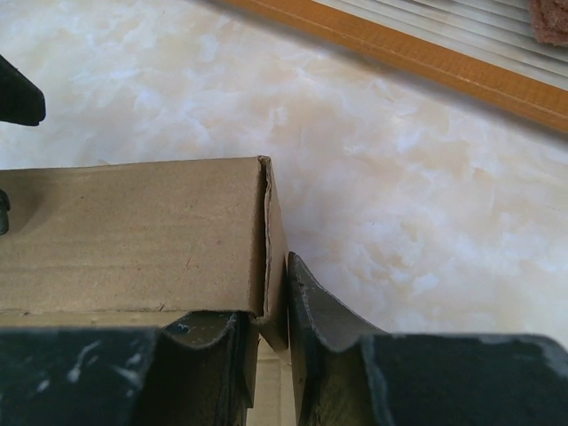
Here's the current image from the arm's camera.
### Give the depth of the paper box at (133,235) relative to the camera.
0.098 metres

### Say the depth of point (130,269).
0.093 metres

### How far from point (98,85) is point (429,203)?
0.233 metres

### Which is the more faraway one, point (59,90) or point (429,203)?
Point (59,90)

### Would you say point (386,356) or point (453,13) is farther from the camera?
Point (453,13)

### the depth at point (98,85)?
0.243 metres

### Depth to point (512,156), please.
0.195 metres

